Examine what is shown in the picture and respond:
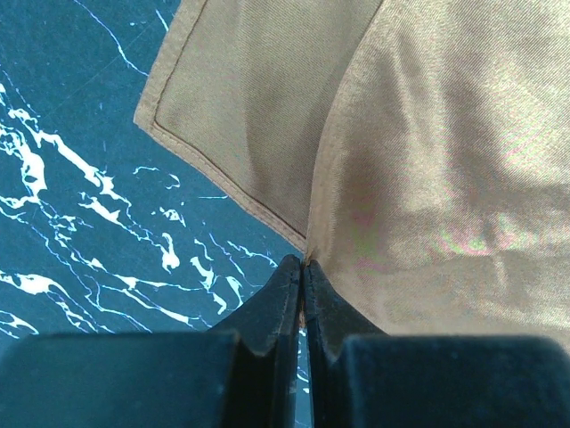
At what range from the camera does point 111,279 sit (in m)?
0.216

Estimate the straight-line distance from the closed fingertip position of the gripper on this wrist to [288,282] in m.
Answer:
0.037

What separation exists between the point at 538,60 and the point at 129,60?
144 mm

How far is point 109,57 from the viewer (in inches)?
6.08

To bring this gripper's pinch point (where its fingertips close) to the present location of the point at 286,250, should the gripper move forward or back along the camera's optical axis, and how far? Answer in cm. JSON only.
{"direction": "forward", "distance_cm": 2.6}

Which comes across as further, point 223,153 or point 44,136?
point 44,136

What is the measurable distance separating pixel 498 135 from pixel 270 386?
4.60 inches

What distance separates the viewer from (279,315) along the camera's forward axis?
0.089 meters

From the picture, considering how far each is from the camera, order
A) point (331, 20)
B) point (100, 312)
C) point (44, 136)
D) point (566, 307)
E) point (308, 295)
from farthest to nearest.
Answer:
point (100, 312)
point (44, 136)
point (566, 307)
point (331, 20)
point (308, 295)

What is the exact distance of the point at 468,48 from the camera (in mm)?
117

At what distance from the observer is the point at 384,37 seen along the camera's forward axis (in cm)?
12.2

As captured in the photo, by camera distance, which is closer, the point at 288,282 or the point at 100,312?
the point at 288,282

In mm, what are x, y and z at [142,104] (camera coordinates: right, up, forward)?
(-57, 44, 158)

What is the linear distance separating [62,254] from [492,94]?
0.724 feet

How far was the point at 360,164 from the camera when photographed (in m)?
0.143

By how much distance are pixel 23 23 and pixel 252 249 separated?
12.9 centimetres

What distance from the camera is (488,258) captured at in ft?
0.480

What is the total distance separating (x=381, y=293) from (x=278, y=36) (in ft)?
0.363

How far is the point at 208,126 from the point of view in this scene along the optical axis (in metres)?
0.156

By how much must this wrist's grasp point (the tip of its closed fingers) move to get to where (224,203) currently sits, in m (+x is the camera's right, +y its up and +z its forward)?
(-0.033, 0.024, 0.023)

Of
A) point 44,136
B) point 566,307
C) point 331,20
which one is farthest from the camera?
point 44,136

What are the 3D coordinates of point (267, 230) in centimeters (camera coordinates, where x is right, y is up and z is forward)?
(-0.7, -0.7, 17.2)

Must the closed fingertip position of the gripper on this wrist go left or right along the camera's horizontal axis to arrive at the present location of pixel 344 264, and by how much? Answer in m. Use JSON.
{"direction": "right", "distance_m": 0.019}

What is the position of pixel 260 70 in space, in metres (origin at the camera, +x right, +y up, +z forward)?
(-0.009, 0.051, 0.140)

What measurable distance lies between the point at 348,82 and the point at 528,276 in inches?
4.04

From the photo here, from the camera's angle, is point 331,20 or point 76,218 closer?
point 331,20

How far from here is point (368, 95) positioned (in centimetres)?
13.2
